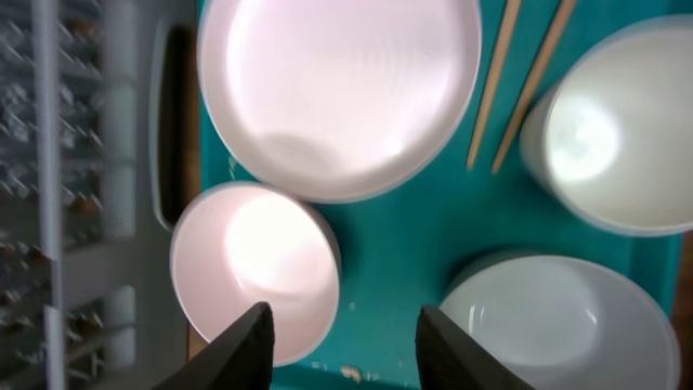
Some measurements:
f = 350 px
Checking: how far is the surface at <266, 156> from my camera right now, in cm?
Around 25.5 centimeters.

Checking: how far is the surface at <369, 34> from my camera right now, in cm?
Around 23.2 centimeters.

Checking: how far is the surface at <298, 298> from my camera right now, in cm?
Around 26.4 centimeters.

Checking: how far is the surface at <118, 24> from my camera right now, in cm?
Around 21.6 centimeters.

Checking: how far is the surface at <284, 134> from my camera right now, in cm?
Around 25.5 centimeters.

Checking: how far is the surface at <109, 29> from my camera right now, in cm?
Around 21.4 centimeters.

